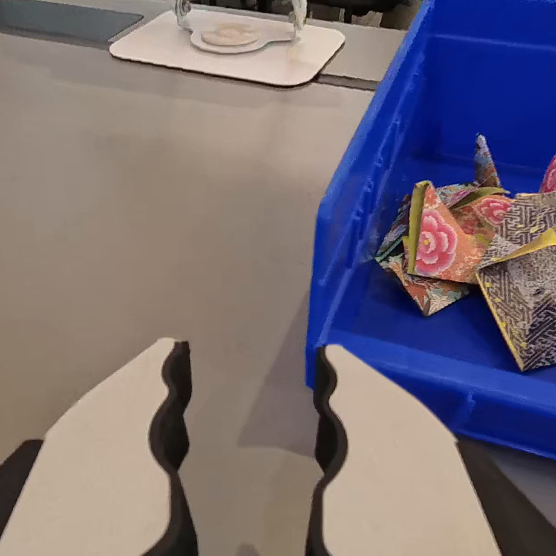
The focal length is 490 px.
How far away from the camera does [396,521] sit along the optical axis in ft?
0.230

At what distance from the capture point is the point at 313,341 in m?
0.190

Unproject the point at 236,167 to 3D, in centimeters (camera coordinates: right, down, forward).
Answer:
(-3.4, -7.7, 40.6)

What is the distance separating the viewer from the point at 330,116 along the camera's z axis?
480 millimetres

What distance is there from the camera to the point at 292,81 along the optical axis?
0.524m

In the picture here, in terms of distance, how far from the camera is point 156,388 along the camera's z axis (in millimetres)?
101

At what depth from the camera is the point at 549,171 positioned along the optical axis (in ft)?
1.134

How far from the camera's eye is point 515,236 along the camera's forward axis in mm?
288

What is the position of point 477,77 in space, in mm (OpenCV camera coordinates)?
(137, -129, 390)

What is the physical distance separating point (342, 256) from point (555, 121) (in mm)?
265

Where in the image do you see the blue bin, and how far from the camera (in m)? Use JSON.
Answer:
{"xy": [490, 411], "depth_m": 0.180}

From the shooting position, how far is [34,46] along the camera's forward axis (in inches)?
23.32
